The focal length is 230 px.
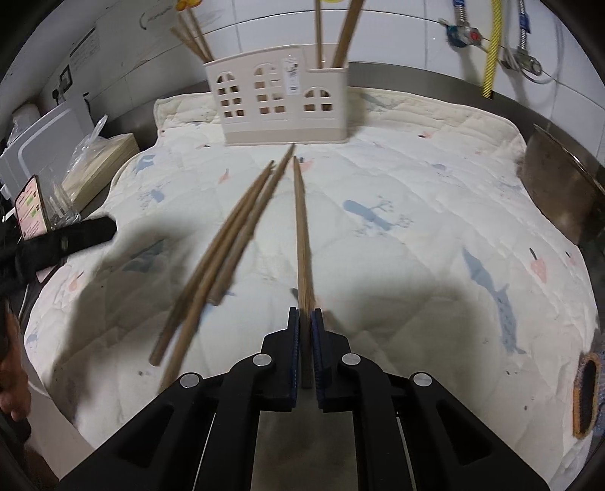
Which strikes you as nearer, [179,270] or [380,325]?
[380,325]

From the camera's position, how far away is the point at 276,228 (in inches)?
7.31

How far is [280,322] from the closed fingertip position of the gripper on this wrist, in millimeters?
14

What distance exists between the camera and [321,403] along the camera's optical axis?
0.065m

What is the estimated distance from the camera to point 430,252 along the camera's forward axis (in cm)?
15.4

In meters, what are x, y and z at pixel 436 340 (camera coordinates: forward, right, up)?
(0.112, 0.078, -0.049)

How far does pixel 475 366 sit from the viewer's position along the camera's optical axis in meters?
0.096

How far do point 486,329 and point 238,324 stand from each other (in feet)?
0.519

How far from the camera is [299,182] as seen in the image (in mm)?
221

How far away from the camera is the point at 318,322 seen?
10.4 cm

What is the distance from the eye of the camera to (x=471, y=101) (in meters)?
0.255

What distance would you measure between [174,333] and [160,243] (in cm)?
10.1

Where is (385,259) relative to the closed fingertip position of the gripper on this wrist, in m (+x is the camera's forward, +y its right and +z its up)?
(0.025, 0.057, 0.034)

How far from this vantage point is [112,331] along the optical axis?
133mm

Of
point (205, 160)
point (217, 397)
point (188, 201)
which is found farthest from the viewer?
point (205, 160)

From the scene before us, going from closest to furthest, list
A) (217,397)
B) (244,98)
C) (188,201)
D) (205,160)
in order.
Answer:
(217,397)
(188,201)
(244,98)
(205,160)

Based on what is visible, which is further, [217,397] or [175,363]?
[175,363]

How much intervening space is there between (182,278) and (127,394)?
0.099 metres

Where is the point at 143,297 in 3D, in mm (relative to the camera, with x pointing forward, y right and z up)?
(152, -126, -33)

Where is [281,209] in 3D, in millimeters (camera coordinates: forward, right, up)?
(200, -18, 41)

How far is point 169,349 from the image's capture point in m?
0.122

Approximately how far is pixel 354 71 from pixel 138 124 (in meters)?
0.505

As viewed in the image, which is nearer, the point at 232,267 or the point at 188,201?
the point at 232,267

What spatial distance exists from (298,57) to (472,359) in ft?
1.070

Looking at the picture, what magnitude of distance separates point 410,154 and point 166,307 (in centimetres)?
31.4

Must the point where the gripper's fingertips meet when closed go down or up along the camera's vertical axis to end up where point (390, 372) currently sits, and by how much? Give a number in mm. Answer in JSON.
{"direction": "down", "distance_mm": 25}

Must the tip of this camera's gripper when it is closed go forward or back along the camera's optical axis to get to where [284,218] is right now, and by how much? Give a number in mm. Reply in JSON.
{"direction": "forward", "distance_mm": 63}
